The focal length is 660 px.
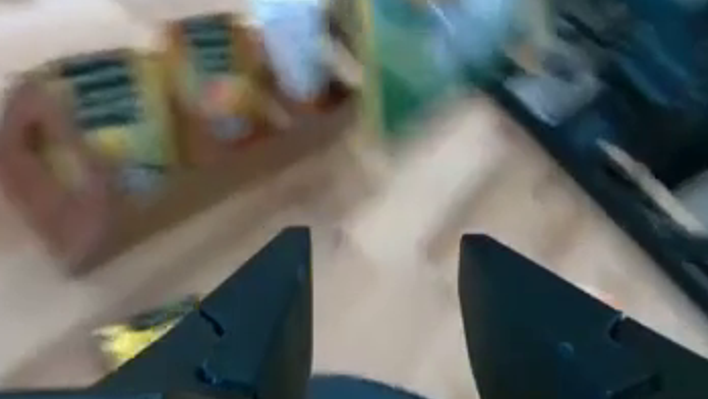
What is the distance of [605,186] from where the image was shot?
0.67 metres

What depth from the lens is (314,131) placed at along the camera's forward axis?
1.371 feet

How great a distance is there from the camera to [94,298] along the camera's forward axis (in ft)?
0.99

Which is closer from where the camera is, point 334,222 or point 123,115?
point 123,115

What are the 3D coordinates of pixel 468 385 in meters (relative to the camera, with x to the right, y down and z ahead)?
(0.070, 0.113, 0.416)

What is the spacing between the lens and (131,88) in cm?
32.1

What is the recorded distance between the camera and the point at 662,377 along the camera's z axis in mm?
64

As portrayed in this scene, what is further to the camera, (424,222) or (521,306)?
(424,222)

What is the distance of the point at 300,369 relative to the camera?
90mm

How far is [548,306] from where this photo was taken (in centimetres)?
8.0

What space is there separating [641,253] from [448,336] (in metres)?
0.33

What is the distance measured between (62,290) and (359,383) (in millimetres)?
161

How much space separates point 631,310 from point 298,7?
1.300ft

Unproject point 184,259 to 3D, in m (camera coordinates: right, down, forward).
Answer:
(-0.089, 0.031, 0.345)

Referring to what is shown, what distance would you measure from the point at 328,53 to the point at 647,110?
0.34 m

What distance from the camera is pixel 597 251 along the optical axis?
620mm

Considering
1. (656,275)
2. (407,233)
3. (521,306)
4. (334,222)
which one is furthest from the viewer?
(656,275)
